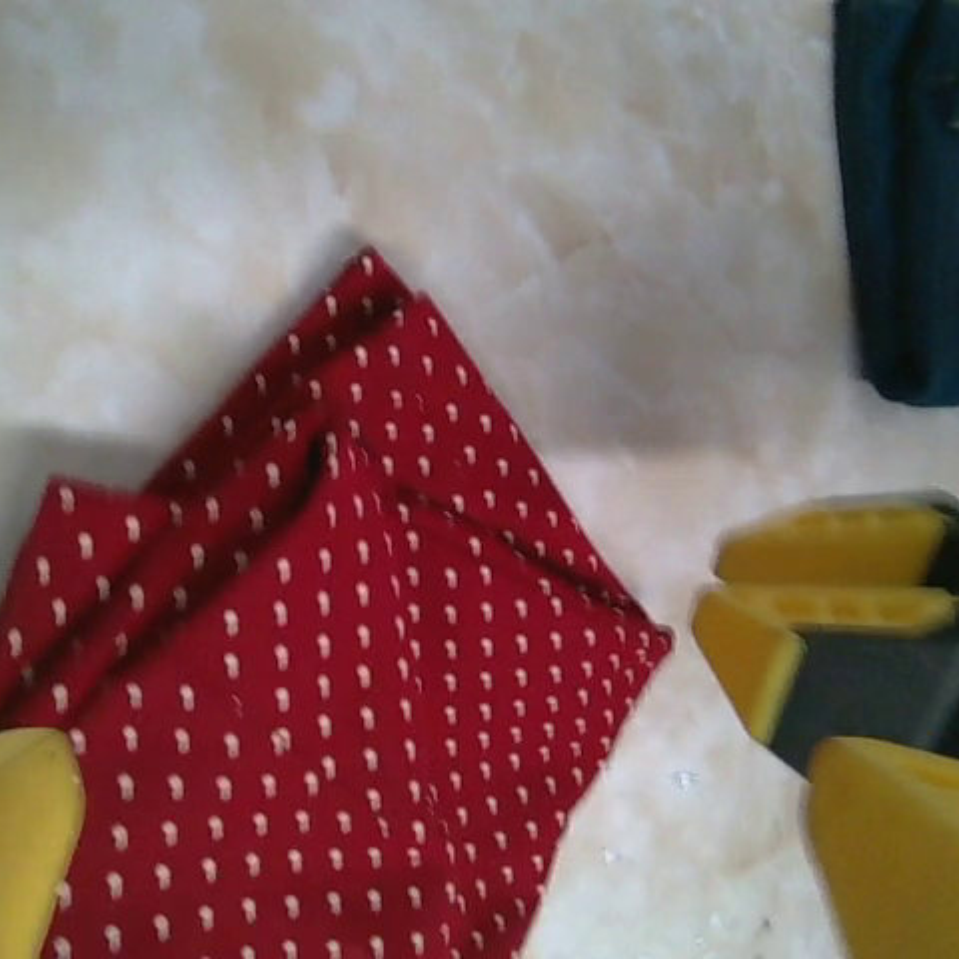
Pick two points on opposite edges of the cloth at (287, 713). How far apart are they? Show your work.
True size ≈ 18.4 cm
Edges: (69, 875), (567, 507)
Size in the image = √((567 - 69)² + (875 - 507)²) = 619 px
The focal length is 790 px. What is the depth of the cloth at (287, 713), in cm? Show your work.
Depth = focal length × true size / size in the image = 790 × 18.4 / 619 = 23.5 cm
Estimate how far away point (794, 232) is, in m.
0.392
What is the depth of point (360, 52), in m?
0.262
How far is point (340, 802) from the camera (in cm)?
22.1
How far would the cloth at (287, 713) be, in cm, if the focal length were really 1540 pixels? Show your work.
Depth = focal length × true size / size in the image = 1540 × 18.4 / 619 = 45.8 cm
